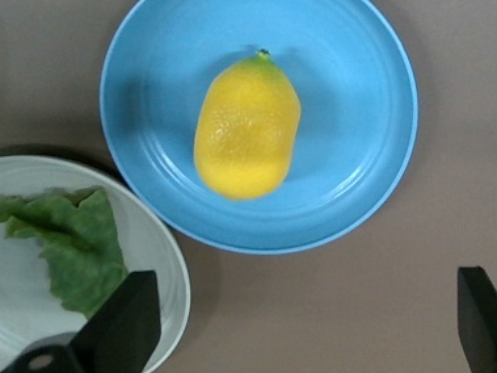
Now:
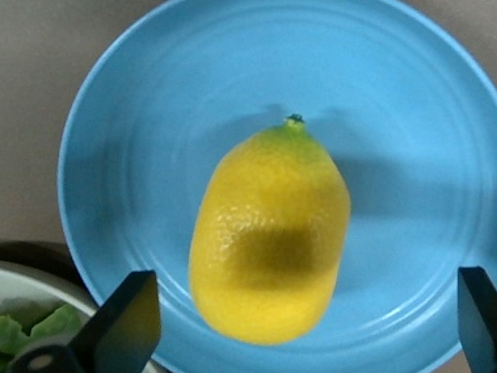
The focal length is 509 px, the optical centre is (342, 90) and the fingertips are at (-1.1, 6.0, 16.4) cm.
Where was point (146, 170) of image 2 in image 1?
[159, 90]
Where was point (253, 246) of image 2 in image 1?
[237, 129]
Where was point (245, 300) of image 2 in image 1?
[232, 163]
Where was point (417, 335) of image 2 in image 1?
[349, 204]
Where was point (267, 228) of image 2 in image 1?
[246, 118]
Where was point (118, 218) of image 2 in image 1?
[139, 124]
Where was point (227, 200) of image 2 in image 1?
[220, 101]
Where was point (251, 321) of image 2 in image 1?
[235, 177]
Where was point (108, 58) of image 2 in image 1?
[134, 13]
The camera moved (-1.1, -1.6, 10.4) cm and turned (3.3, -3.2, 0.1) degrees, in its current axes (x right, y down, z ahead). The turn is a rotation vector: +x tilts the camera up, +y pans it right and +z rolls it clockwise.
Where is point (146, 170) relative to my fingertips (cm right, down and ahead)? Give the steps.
Same point in image 1: (159, 90)
Lens distortion: small
With the camera's turn undone = (159, 90) rotated by (-3.3, 3.2, -0.1) degrees = (190, 119)
Parallax in y = 119 − 170 = -51 px
Pixels from centre = 119 − 90 = 29 px
Depth = (focal length × move down − pixels from centre × move ahead) / parallax = (509 × (-1.6) − 29 × 10.4) / (-51) = (-814.4 − 301.6) / (-51) = -1116 / (-51) = 21.9 cm
Right of the camera = (x − centre x) × depth / focal length = (146 − 342) × 21.9 / 509 = -8.4 cm
Down from the camera = (y − centre y) × depth / focal length = (170 − 90) × 21.9 / 509 = 3.4 cm
From the fingertips = (right, down, depth) − fingertips = (-8.4, 3.4, 21.9) − (-1.1, 6.0, 16.4) = (-7.3, -2.6, 5.5) cm
Is that point where the fingertips would close? no
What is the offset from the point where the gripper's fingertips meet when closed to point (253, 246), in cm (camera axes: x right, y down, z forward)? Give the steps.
Same point in image 1: (237, 129)
Lens distortion: small
With the camera's turn undone = (237, 129) rotated by (-3.3, 3.2, -0.1) degrees = (266, 158)
Parallax in y = 158 − 246 = -88 px
Pixels from centre = 158 − 90 = 68 px
Depth = (focal length × move down − pixels from centre × move ahead) / parallax = (509 × (-1.6) − 68 × 10.4) / (-88) = (-814.4 − 707.2) / (-88) = -1521.6 / (-88) = 17.3 cm
Right of the camera = (x − centre x) × depth / focal length = (253 − 342) × 17.3 / 509 = -3.0 cm
Down from the camera = (y − centre y) × depth / focal length = (246 − 90) × 17.3 / 509 = 5.3 cm
From the fingertips = (right, down, depth) − fingertips = (-3.0, 5.3, 17.3) − (-1.1, 6.0, 16.4) = (-1.9, -0.7, 0.9) cm
Is that point where the fingertips would close? maybe
